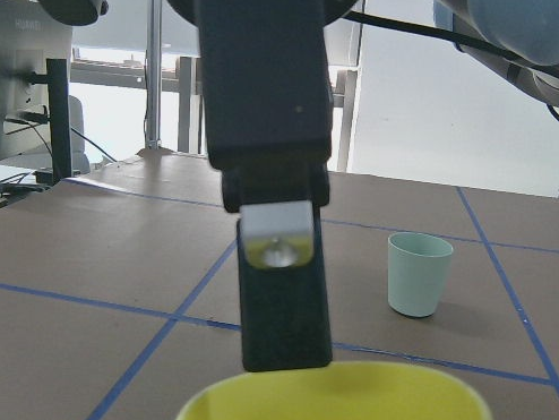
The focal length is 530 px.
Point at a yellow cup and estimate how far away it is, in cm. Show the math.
Location: (347, 403)
Opposite edges: (186, 404), (486, 404)
Span in the image = 486 - 186 = 300 px
Real span ≈ 8.4 cm
Depth = focal length × real span / span in the image = 530 × 8.4 / 300 = 14.8 cm
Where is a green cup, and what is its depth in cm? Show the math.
Location: (420, 256)
Opposite edges: (420, 233), (420, 316)
Span in the image = 316 - 233 = 83 px
Real span ≈ 10.1 cm
Depth = focal length × real span / span in the image = 530 × 10.1 / 83 = 64.5 cm
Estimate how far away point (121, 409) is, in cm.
43.4
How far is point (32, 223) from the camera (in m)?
0.817
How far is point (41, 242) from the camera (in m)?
0.749
